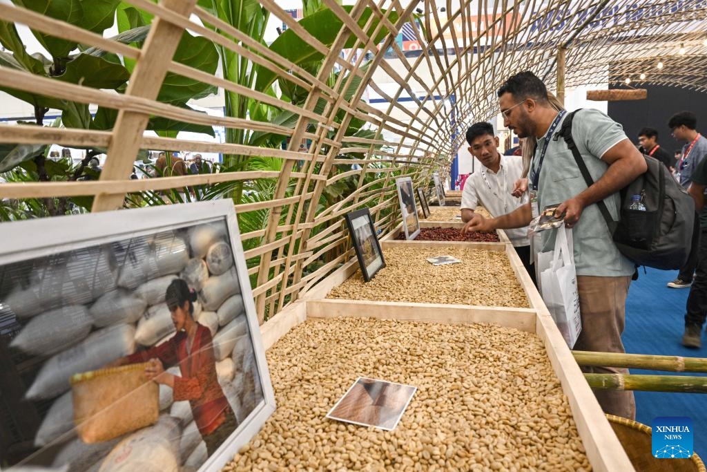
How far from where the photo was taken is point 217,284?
74cm

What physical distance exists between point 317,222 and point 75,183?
1.05 m

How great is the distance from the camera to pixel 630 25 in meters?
5.52

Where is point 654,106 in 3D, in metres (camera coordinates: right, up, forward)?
(7.74, 3.32, 10.66)

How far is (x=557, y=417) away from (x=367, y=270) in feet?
3.75

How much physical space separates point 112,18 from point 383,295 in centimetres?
129

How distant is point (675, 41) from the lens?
7.13m

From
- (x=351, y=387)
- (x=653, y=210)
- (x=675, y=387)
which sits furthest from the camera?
(x=653, y=210)

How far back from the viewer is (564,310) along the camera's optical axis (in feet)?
5.21

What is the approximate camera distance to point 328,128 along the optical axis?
126 centimetres

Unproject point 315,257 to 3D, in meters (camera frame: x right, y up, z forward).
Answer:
(-0.16, -0.09, 1.73)

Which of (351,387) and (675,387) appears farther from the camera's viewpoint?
(675,387)

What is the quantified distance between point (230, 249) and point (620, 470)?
0.74m

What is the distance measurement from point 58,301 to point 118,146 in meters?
0.22

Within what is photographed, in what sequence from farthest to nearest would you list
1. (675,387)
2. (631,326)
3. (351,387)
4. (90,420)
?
(631,326) > (675,387) > (351,387) > (90,420)

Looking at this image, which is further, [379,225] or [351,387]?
[379,225]

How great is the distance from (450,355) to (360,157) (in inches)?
65.8

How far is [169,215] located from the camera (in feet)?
2.09

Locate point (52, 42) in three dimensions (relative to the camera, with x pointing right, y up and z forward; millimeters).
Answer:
(-643, 413, 886)

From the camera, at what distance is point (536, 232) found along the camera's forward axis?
1.98 m

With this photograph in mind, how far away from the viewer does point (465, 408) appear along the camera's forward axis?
0.94 metres

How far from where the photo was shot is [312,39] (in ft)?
3.22

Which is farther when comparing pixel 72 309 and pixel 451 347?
pixel 451 347
